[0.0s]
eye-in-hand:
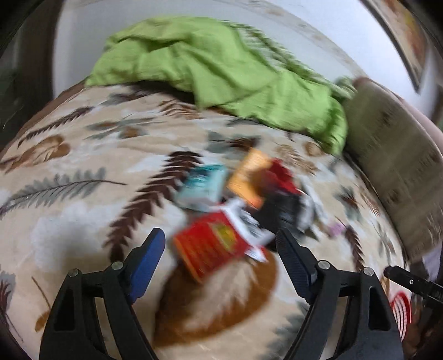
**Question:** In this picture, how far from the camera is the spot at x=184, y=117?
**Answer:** roughly 40.4 centimetres

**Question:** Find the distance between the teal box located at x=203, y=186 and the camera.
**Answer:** roughly 21.4 centimetres

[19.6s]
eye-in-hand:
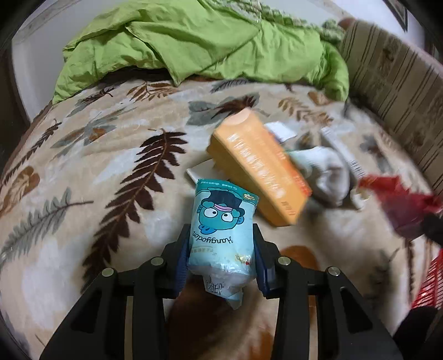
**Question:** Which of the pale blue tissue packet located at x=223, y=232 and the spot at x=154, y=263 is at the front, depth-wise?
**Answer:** the spot at x=154, y=263

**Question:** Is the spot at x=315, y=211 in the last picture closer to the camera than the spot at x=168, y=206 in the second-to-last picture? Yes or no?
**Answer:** yes

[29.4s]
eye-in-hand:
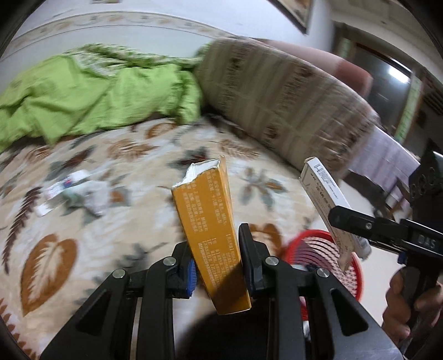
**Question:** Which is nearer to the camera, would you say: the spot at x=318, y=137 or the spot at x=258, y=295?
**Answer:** the spot at x=258, y=295

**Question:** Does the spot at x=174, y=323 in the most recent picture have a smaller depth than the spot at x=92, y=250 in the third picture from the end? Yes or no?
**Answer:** no

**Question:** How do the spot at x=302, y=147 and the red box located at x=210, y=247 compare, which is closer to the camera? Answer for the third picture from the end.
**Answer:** the red box located at x=210, y=247

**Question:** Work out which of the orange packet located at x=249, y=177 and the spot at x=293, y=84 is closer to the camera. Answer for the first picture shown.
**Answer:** the orange packet located at x=249, y=177

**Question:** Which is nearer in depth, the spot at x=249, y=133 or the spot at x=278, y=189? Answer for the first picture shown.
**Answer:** the spot at x=278, y=189

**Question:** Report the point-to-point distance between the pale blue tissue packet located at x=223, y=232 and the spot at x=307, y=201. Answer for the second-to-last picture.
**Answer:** roughly 12.6 centimetres

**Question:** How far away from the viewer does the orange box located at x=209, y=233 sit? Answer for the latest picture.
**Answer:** roughly 7.8 centimetres

